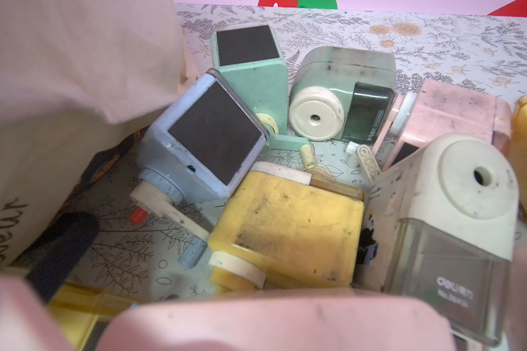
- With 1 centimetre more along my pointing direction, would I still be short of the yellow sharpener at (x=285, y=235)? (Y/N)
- Y
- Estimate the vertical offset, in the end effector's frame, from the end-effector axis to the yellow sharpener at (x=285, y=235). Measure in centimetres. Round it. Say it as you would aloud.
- up one centimetre
